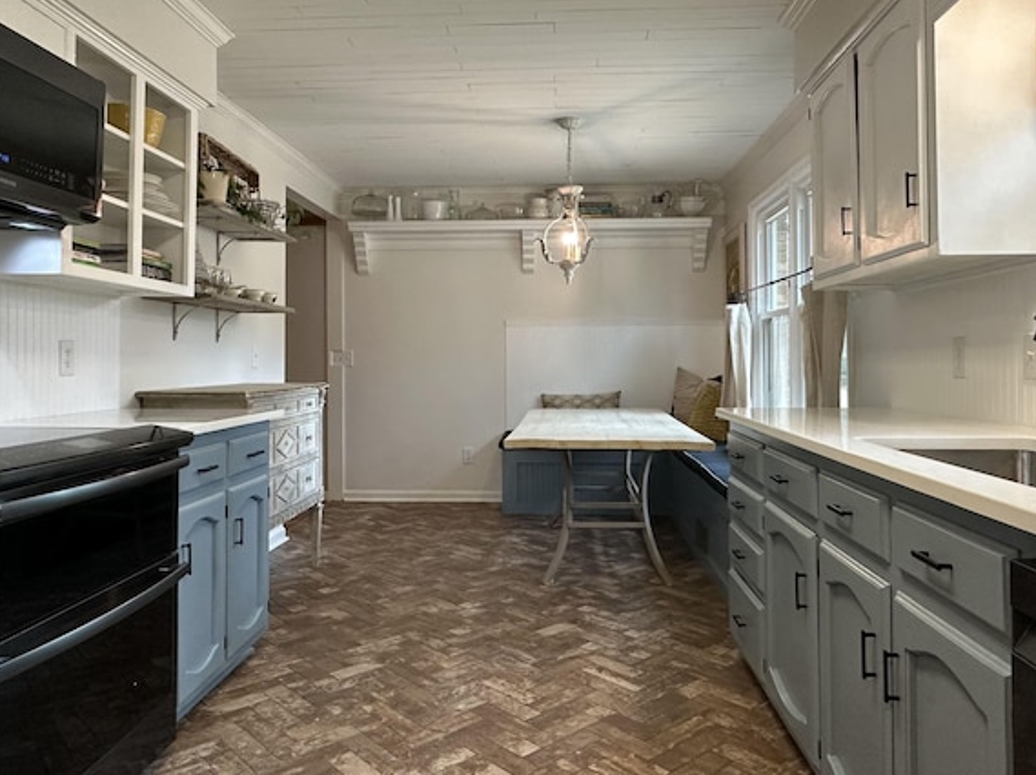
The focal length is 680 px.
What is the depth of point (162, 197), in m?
2.57
